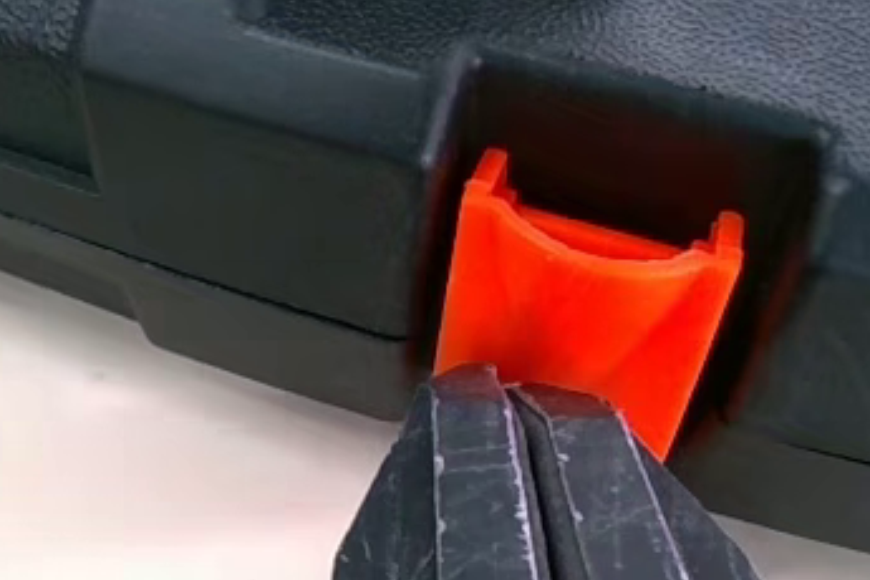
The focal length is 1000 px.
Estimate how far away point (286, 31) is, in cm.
9.5
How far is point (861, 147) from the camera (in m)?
0.09
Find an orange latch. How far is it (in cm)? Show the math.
Pixel: (593, 311)
Edge pixels: (453, 242), (712, 342)
Apparent size = √((712 - 453)² + (342 - 242)²) = 278 px
Real size ≈ 2.6 cm
Distance = focal length · real size / apparent size = 1000 · 2.6 / 278 = 9.4 cm
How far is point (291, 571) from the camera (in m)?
0.14
